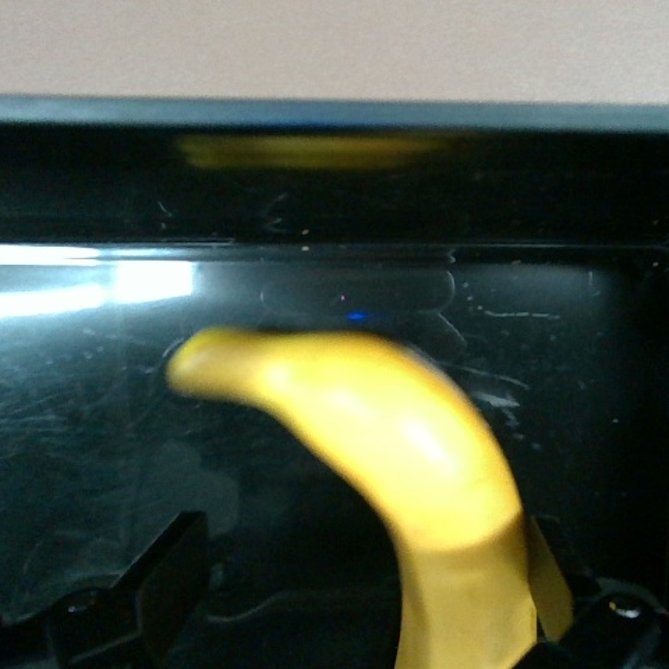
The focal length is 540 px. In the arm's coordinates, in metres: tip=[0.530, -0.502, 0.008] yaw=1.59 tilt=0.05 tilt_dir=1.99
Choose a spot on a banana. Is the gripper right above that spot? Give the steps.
Banana: pixel (377, 411)
Going straight down, the gripper lands at: (368, 528)
Offset right in the image ≈ 0.004 m
Offset up in the image ≈ 0.047 m
Image right, in the arm's axes = (cos(yaw), sin(yaw)) = (cos(1.59), sin(1.59)) = (-0.019, 1.000)
Image up, in the arm's axes = (-sin(yaw), cos(yaw)) = (-1.000, -0.019)
Move = offset right × image right + offset up × image up = 0.004 × (-0.019, 1.000) + 0.047 × (-1.000, -0.019) = (-0.047, 0.003) m
New position = tip + move = (0.530, -0.502) + (-0.047, 0.003) = (0.483, -0.499) m
Length of the move = √((-0.047)² + 0.003²) = 0.047 m
Lined up (within 0.02 m)? 0.047 ≥ 0.02, so no
